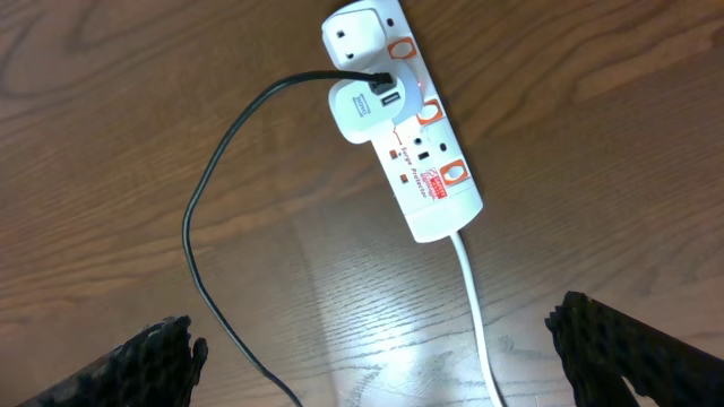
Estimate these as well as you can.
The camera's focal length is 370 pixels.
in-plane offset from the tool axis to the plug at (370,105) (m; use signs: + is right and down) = +0.008, -0.023
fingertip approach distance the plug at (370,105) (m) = 0.207
